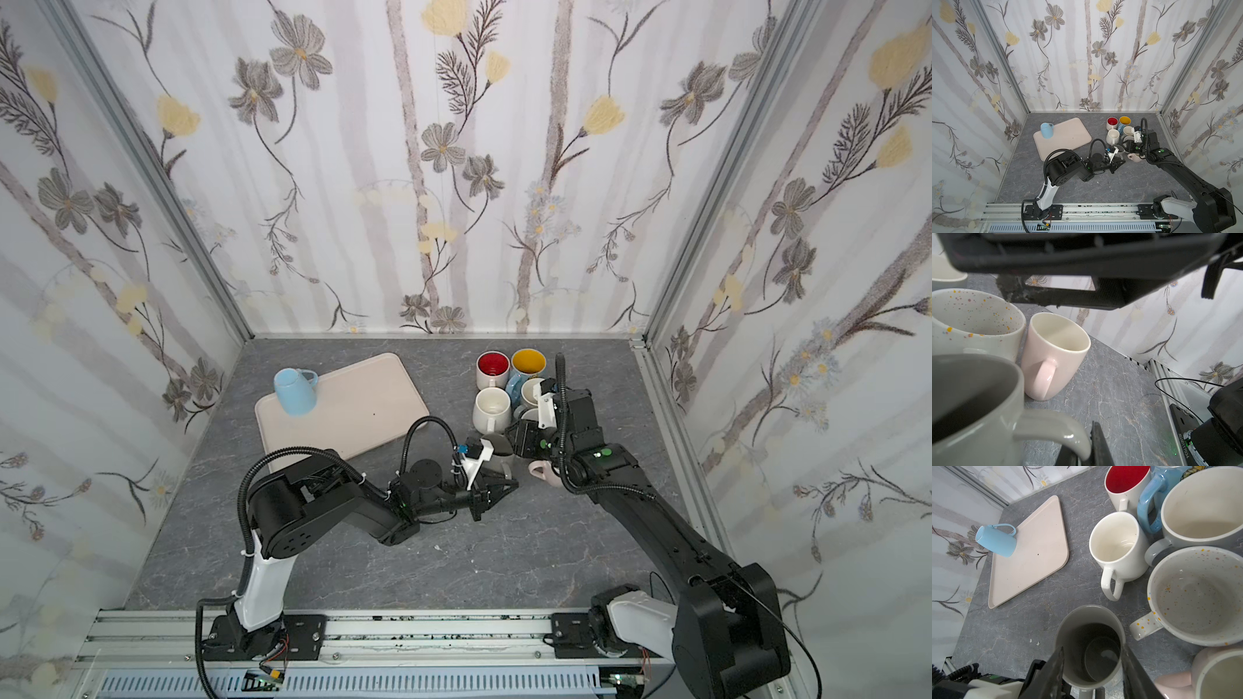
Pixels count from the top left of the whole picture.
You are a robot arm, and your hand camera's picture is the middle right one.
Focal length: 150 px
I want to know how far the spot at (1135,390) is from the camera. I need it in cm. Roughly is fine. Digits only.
34

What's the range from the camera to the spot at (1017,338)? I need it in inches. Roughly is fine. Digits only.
6

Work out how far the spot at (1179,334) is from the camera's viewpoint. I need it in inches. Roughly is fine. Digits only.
20

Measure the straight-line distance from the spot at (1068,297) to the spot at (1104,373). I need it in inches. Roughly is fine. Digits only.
10

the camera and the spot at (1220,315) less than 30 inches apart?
Yep

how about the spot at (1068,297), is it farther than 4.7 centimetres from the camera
Yep

